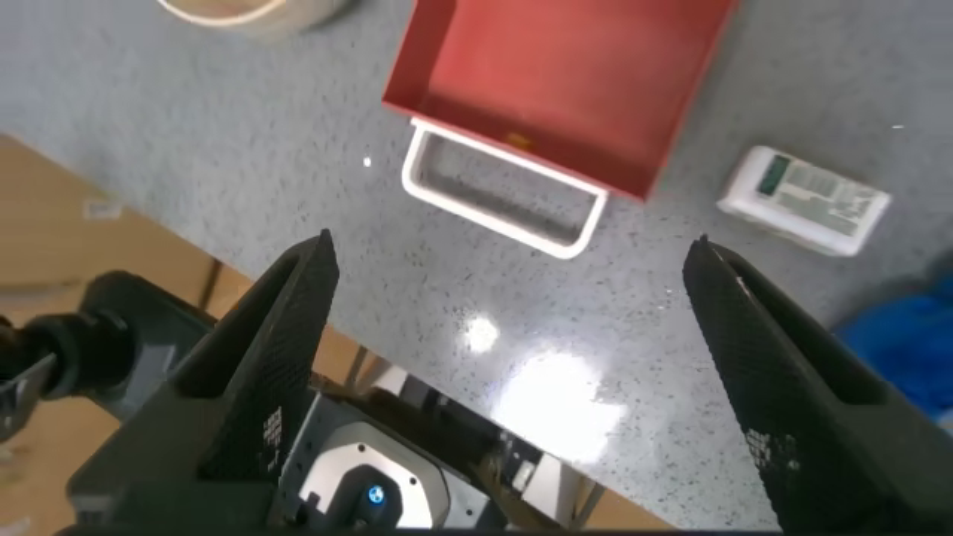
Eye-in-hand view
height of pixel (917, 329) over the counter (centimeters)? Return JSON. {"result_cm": 4.5}
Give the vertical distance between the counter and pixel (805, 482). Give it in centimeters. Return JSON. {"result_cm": 29.3}
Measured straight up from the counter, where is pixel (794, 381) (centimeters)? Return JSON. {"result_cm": 28.9}
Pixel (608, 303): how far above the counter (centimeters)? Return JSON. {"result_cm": 0.0}
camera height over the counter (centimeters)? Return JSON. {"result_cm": 37.9}
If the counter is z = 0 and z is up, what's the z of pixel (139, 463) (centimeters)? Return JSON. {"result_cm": 33.2}
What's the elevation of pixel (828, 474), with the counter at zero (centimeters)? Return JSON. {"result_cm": 29.8}
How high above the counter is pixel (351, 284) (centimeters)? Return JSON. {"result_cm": 0.0}
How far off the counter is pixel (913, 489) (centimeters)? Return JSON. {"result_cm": 30.7}
